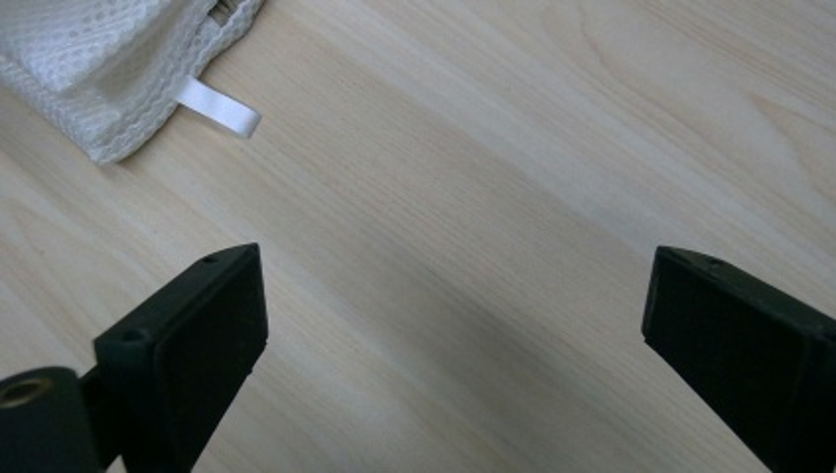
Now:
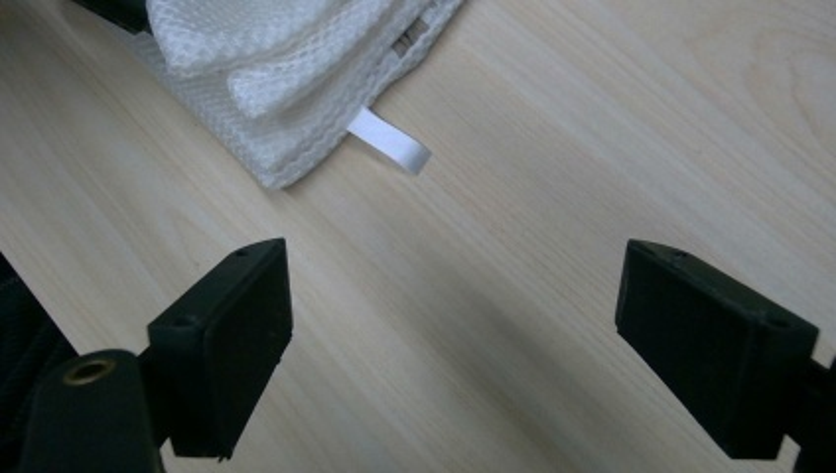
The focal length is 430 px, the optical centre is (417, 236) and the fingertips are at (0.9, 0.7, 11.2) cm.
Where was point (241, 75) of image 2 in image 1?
[34, 49]
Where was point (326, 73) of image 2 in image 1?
[135, 42]
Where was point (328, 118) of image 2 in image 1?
[154, 89]
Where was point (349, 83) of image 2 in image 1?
[170, 53]
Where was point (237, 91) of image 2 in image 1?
[35, 67]
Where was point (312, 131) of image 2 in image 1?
[137, 102]
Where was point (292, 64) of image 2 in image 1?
[90, 30]
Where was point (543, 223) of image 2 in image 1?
[373, 170]
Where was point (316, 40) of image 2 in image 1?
[112, 4]
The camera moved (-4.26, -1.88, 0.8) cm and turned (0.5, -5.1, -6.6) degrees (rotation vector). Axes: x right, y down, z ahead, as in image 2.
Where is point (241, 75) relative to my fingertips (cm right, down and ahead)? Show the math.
Match in image 1: (34, 49)
Lens distortion: small
Corrected for the turn = (34, 49) rotated by (-0.5, 5.1, 6.6) degrees = (120, 28)
Disparity in x = 120 - 241 = -121 px
Pixels from centre = 120 - 417 = -297 px
Depth = (focal length · move right - pixels from centre · move ahead) / disparity = (430 · (-4.26) - (-297) · 0.8) / (-121) = (-1831.8 - (-237.6)) / (-121) = -1594.2 / (-121) = 13.2 cm
Right of the camera = (x - centre x) · depth / focal length = (241 - 417) · 13.2 / 430 = -5.4 cm
Down from the camera = (y - centre y) · depth / focal length = (75 - 236) · 13.2 / 430 = -4.9 cm
Offset = (right, down, depth) - fingertips = (-5.4, -4.9, 13.2) - (0.9, 0.7, 11.2) = (-6.3, -5.6, 2.0) cm
Would closing now pinch that exact spot? no
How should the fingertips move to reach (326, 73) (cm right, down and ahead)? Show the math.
Match in image 1: (135, 42)
Lens distortion: small
Corrected for the turn = (135, 42) rotated by (-0.5, 5.1, 6.6) degrees = (210, 29)
Disparity in x = 210 - 326 = -116 px
Pixels from centre = 210 - 417 = -207 px
Depth = (focal length · move right - pixels from centre · move ahead) / disparity = (430 · (-4.26) - (-207) · 0.8) / (-116) = (-1831.8 - (-165.6)) / (-116) = -1666.2 / (-116) = 14.4 cm
Right of the camera = (x - centre x) · depth / focal length = (326 - 417) · 14.4 / 430 = -3.0 cm
Down from the camera = (y - centre y) · depth / focal length = (73 - 236) · 14.4 / 430 = -5.5 cm
Offset = (right, down, depth) - fingertips = (-3.0, -5.5, 14.4) - (0.9, 0.7, 11.2) = (-3.9, -6.2, 3.2) cm
Would closing now pinch that exact spot? no
